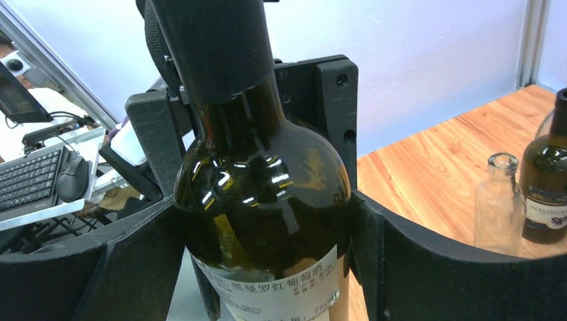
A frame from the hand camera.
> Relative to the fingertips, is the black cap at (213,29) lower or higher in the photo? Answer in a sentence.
The black cap at (213,29) is higher in the photo.
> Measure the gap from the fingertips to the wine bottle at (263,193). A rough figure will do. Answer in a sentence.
I'd put it at 0.05 m.
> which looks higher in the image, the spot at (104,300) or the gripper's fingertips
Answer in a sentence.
In the image, the gripper's fingertips appear higher than the spot at (104,300).
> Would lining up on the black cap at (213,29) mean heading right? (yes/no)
no
